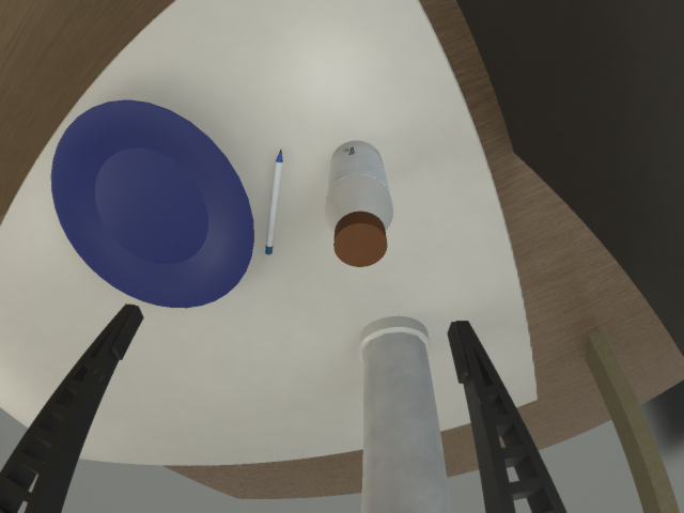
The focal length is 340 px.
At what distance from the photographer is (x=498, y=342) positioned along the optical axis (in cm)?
43.1

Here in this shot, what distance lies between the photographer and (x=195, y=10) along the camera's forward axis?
201 millimetres

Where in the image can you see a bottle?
(358, 203)

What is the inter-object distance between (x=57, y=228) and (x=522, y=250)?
1676mm

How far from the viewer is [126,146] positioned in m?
0.265

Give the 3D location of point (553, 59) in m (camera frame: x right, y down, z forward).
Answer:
(0.446, -0.417, 0.549)

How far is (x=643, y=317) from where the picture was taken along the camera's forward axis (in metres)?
1.826

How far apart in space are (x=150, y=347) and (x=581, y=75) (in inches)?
34.94

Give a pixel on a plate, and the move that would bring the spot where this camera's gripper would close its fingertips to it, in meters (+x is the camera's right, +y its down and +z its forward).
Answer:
(152,204), offset (-0.171, -0.072, 0.200)

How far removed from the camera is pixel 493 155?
1212 millimetres

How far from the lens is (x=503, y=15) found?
64.1 cm

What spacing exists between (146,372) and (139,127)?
433 millimetres

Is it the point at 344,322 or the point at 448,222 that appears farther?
the point at 344,322

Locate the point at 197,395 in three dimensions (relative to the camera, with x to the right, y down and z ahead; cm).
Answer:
(-25.6, 24.6, 53.8)

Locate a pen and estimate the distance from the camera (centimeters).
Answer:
(274,203), 30.1 centimeters

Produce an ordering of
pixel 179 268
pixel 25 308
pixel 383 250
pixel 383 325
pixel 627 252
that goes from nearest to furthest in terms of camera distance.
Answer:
pixel 383 250 → pixel 179 268 → pixel 383 325 → pixel 25 308 → pixel 627 252

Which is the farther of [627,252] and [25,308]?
[627,252]

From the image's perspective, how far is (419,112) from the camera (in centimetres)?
25.5

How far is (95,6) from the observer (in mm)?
495

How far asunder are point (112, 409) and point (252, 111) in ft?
2.523
